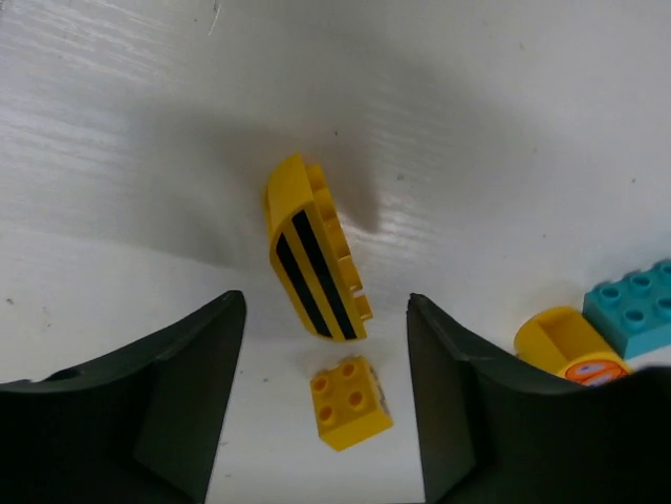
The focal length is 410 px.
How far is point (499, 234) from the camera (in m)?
0.173
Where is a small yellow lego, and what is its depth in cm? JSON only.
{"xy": [348, 398], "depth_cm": 19.0}
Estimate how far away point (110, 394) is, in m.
0.069
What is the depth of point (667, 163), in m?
0.167
